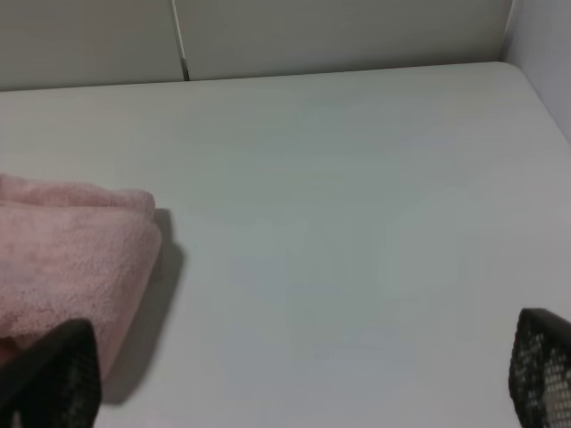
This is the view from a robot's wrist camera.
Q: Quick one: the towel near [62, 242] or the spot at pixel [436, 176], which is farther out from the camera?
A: the spot at pixel [436, 176]
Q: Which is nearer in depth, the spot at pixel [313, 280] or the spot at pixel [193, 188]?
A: the spot at pixel [313, 280]
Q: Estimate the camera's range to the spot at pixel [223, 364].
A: 0.406 m
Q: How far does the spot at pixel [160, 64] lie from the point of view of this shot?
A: 0.731 m
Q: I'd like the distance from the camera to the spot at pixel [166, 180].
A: 0.552 m
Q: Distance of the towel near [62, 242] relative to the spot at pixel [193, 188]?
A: 0.142 m
